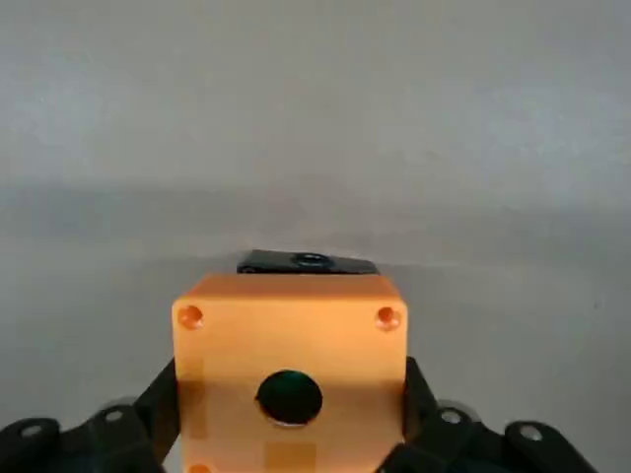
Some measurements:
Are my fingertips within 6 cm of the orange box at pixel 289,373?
yes
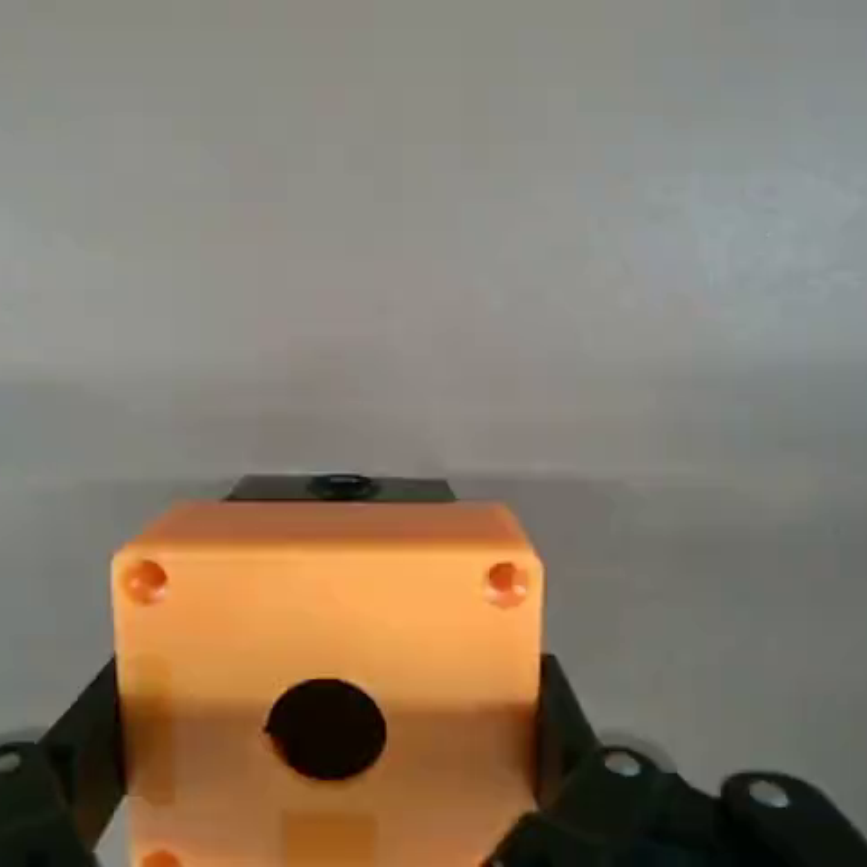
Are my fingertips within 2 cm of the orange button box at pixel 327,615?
no
